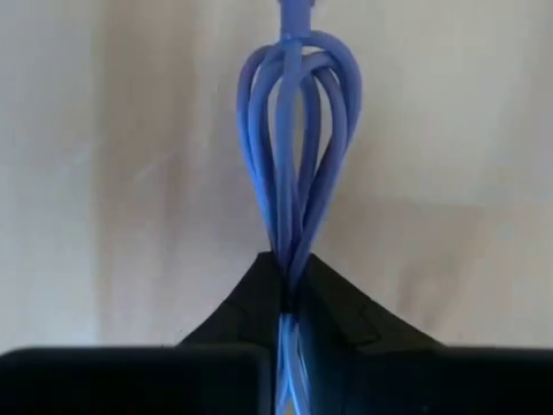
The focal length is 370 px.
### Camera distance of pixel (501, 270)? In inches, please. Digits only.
5.5

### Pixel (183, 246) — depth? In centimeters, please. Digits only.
11.8

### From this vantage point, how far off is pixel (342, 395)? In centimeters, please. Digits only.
6.7

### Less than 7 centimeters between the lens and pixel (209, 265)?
No

